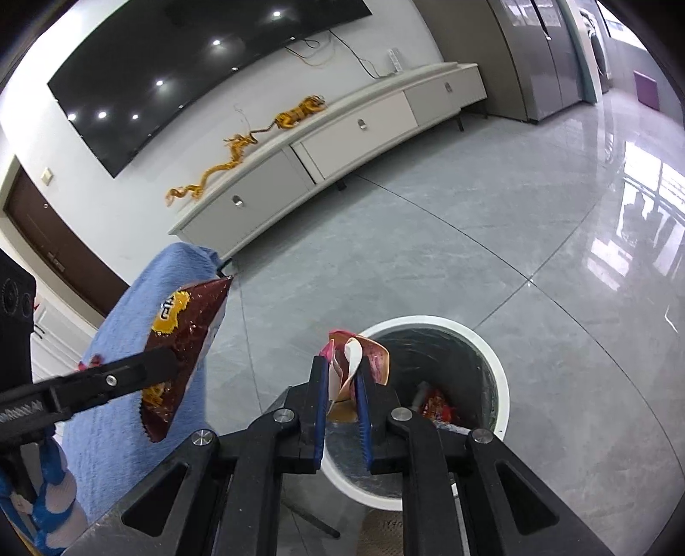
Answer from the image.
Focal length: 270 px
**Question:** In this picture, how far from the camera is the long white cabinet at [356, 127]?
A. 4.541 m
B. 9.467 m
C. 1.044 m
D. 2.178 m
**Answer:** C

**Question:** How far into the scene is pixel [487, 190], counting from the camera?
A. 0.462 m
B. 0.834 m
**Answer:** B

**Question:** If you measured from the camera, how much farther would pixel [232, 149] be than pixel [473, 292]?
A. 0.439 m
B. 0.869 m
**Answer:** A

